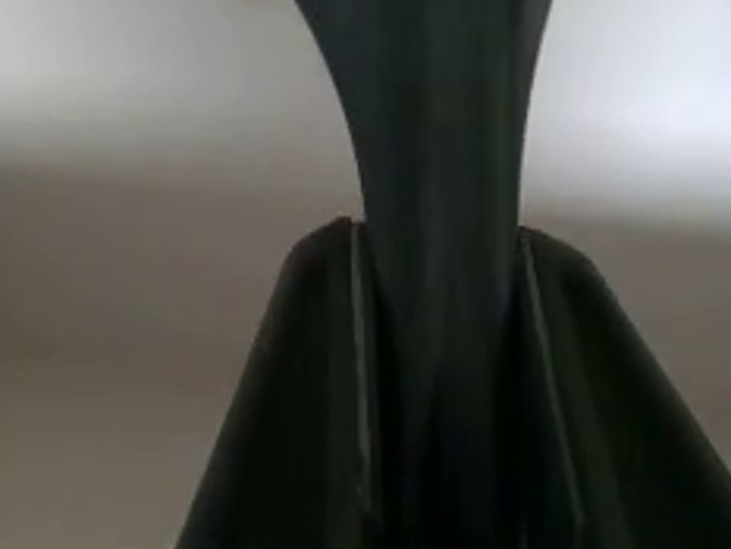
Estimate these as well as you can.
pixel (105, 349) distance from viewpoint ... 33.9 cm
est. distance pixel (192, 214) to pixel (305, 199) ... 3.6 cm
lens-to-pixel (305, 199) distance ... 31.6 cm
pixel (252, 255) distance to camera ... 32.3 cm
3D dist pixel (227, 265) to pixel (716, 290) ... 15.4 cm
